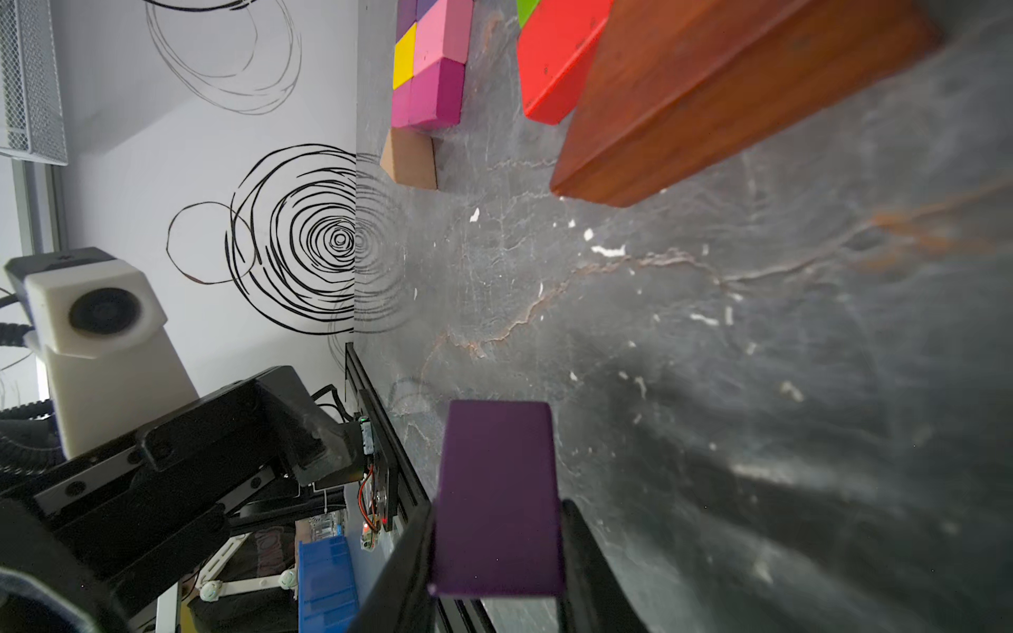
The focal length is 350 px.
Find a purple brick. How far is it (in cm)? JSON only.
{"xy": [497, 542], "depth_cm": 7.8}
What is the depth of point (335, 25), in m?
0.594
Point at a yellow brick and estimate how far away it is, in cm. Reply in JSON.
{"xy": [406, 47], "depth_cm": 25.4}
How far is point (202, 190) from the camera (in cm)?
55.2
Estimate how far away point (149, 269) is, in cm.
54.0
